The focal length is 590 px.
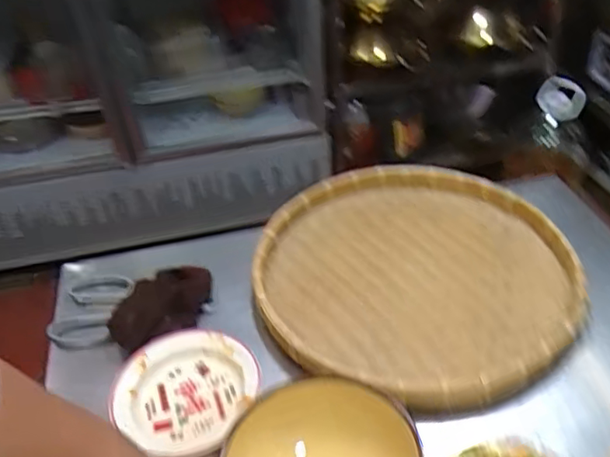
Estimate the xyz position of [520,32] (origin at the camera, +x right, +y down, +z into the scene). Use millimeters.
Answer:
(616, -563, 1639)

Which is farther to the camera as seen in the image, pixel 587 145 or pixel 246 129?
pixel 587 145

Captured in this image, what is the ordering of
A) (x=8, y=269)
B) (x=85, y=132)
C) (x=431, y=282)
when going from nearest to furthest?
(x=431, y=282) < (x=85, y=132) < (x=8, y=269)

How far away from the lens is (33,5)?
1155 mm

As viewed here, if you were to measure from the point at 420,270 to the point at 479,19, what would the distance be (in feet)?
3.910

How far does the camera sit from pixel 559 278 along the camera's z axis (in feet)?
2.482

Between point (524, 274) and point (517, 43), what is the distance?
1.147 meters

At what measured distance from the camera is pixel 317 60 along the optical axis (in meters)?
1.678

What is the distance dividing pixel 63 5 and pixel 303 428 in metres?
0.982

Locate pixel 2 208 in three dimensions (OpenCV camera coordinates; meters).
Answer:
(-0.724, -0.049, 1.465)

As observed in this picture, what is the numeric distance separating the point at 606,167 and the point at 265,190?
45.77 inches

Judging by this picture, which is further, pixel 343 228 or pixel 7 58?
pixel 7 58

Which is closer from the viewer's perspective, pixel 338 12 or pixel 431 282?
pixel 431 282

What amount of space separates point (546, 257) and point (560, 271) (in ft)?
0.091

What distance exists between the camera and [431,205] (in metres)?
0.862

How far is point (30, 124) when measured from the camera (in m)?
1.381

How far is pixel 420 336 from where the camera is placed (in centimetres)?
72.3

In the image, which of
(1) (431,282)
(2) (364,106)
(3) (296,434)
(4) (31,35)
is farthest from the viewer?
(2) (364,106)

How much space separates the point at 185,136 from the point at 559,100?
1.073 metres

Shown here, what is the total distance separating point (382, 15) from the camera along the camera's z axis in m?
1.497

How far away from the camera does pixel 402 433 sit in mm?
537

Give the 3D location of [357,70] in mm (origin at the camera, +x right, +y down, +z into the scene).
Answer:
(153, -454, 1681)

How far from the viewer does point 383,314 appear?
0.745 m
